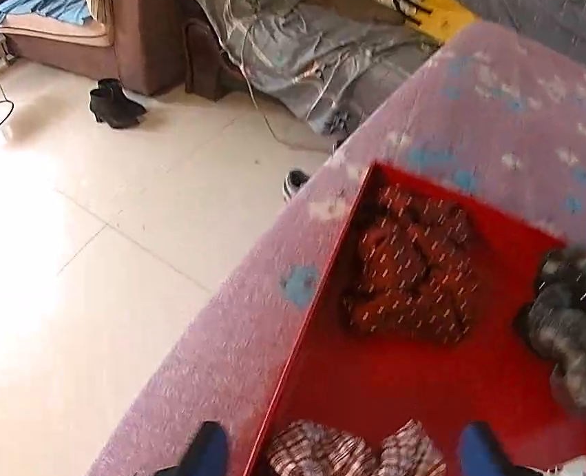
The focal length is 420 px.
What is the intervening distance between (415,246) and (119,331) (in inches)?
40.88

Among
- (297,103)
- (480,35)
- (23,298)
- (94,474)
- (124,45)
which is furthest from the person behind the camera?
(124,45)

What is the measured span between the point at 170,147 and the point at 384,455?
5.015 feet

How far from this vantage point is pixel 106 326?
1.078 m

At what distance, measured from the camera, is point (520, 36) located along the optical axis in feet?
1.833

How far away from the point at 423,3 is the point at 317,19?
1.252 ft

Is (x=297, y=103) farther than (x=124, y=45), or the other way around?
(x=124, y=45)

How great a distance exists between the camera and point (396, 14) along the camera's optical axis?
1.329 meters

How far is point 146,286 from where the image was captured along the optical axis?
115.6 centimetres

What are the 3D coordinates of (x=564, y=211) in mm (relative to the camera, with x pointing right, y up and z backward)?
(227, 32, -308)

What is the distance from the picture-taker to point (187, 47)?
1.592m

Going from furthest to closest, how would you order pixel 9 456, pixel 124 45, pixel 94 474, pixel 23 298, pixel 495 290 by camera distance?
pixel 124 45 > pixel 23 298 > pixel 9 456 > pixel 495 290 > pixel 94 474

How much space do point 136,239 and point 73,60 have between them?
4.124ft

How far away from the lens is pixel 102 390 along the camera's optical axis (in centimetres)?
96.6

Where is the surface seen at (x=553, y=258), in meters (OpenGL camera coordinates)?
(0.149, -0.007, -0.211)

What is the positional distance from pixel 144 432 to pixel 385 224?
166 mm

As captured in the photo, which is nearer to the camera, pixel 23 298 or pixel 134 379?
pixel 134 379

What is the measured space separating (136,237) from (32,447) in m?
0.692

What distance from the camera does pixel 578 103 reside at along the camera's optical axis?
44.6 centimetres

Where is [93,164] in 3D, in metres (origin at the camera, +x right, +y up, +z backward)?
(-0.759, 0.303, -1.482)

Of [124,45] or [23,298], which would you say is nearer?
[23,298]

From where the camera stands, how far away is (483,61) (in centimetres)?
46.1

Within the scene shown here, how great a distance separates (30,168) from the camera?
4.911 feet
